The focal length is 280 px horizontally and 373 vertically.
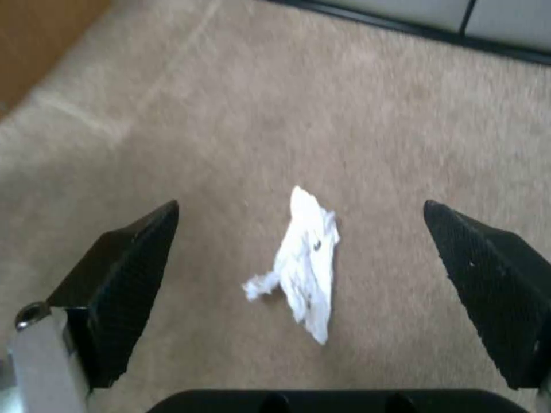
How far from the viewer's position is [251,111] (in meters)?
0.345

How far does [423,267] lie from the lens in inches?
9.91

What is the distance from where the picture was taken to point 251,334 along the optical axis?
249 mm

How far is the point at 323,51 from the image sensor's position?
373mm

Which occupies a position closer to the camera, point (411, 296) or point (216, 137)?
point (411, 296)

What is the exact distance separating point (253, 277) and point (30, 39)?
16.64 inches

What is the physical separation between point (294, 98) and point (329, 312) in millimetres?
199

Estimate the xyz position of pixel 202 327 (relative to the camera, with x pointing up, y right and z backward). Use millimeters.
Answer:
(-85, -68, -255)

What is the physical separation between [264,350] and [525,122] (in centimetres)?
33.0

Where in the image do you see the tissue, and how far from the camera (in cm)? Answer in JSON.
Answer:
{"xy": [307, 267], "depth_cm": 25.4}

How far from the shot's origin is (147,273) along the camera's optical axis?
0.093 metres

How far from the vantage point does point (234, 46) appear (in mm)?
397

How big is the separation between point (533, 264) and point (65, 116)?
1.584ft

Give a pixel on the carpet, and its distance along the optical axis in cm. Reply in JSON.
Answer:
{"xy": [287, 115], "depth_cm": 33.7}

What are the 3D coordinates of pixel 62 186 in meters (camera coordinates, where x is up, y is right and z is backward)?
(0.016, -0.260, -0.334)

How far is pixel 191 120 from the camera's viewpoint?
0.350 meters

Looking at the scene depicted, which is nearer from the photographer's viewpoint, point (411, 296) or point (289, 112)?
point (411, 296)

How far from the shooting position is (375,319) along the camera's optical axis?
23.9 cm
